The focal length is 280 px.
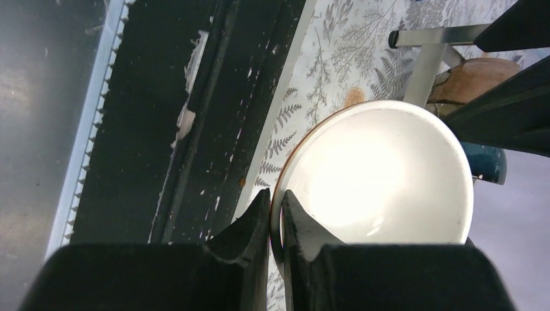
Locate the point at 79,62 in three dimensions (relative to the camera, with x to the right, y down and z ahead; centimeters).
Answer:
(-13.2, -6.4, 18.5)

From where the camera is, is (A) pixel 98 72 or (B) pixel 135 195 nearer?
(A) pixel 98 72

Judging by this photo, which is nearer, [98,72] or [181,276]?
[181,276]

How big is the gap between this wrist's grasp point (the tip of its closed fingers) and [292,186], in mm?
10

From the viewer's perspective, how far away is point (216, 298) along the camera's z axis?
33mm

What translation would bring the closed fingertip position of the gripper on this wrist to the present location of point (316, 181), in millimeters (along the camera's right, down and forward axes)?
(23, -5, 13)

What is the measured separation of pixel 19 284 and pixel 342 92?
350 millimetres

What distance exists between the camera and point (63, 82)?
18.3cm

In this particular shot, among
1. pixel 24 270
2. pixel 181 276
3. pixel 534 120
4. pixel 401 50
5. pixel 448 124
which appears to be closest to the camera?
pixel 181 276

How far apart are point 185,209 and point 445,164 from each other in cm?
21.5

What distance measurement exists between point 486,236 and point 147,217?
81.0cm

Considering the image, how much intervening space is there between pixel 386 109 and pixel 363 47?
245 millimetres

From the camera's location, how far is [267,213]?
0.10 m

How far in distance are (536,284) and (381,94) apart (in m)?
0.62

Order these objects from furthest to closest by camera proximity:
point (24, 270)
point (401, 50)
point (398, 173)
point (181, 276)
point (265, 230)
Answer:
point (401, 50), point (24, 270), point (398, 173), point (265, 230), point (181, 276)

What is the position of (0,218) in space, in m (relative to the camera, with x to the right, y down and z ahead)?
(-0.181, 0.039, 0.182)

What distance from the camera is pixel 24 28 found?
16.5 centimetres

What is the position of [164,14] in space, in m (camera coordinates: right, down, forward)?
(-0.084, -0.107, 0.206)

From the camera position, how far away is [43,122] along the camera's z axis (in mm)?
182

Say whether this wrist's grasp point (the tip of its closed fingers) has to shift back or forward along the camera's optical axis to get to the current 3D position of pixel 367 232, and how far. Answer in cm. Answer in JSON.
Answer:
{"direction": "forward", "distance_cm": 3.2}

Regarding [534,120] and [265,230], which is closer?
[265,230]

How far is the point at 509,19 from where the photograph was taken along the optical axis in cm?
17.5

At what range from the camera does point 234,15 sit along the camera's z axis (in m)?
0.24

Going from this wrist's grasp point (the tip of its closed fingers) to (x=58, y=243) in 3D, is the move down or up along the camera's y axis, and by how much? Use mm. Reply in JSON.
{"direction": "down", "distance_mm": 44}

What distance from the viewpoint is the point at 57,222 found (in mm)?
202

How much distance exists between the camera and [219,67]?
0.24 metres

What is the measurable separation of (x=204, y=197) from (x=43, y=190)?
0.12 m
